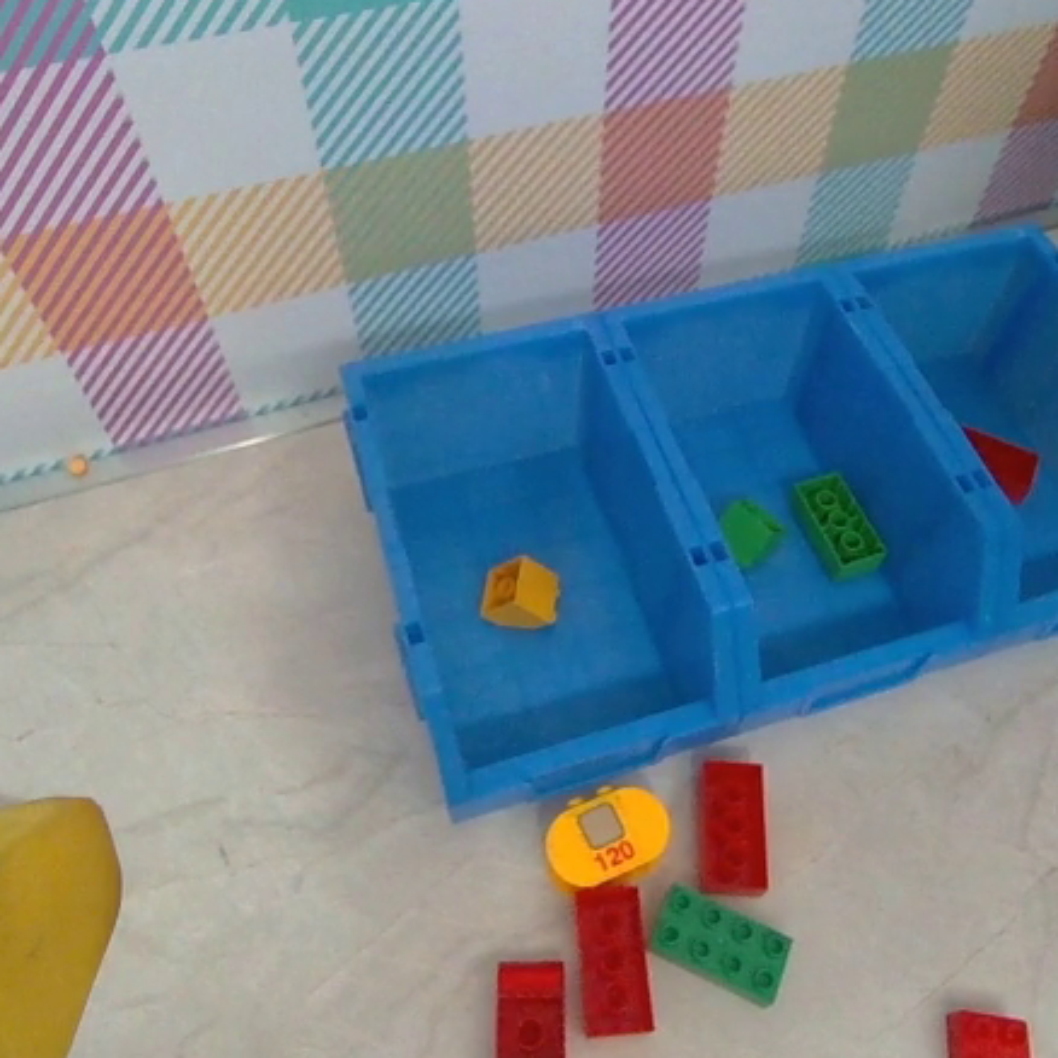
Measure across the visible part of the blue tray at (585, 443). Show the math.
Physical size ~ 24.8 cm
Opposite edges: (740, 286), (836, 700)
Size in the image = sqrt((836 - 740)**2 + (700 - 286)**2) = 425 px
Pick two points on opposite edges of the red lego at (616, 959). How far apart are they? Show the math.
Physical size ~ 3.1 cm
Opposite edges: (580, 963), (645, 957)
Size in the image = sqrt((645 - 580)**2 + (963 - 957)**2) = 65 px
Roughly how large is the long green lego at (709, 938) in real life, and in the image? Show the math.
Physical size ~ 6.3 cm
Opposite edges: (660, 914), (781, 975)
Size in the image = sqrt((781 - 660)**2 + (975 - 914)**2) = 136 px
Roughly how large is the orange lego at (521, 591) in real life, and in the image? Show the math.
Physical size ~ 4.4 cm
Opposite edges: (485, 588), (560, 596)
Size in the image = sqrt((560 - 485)**2 + (596 - 588)**2) = 75 px
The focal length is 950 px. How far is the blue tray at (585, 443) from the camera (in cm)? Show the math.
Distance from the camera = focal length * physical size / size in the image = 950 * 24.8 / 425 = 55.4 cm
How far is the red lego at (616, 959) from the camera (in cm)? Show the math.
Distance from the camera = focal length * physical size / size in the image = 950 * 3.1 / 65 = 45.3 cm
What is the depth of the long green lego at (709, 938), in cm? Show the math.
Distance from the camera = focal length * physical size / size in the image = 950 * 6.3 / 136 = 44.0 cm
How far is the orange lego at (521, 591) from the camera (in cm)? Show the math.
Distance from the camera = focal length * physical size / size in the image = 950 * 4.4 / 75 = 55.7 cm
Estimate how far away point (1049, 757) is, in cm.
53.4
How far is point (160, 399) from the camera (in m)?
0.626
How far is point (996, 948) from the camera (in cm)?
47.6
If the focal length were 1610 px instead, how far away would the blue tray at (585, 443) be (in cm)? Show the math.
Distance from the camera = focal length * physical size / size in the image = 1610 * 24.8 / 425 = 93.9 cm
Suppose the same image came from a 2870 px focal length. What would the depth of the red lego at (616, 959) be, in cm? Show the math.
Distance from the camera = focal length * physical size / size in the image = 2870 * 3.1 / 65 = 136.9 cm
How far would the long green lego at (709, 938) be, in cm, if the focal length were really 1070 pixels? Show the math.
Distance from the camera = focal length * physical size / size in the image = 1070 * 6.3 / 136 = 49.6 cm
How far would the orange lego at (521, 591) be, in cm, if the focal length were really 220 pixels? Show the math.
Distance from the camera = focal length * physical size / size in the image = 220 * 4.4 / 75 = 12.9 cm
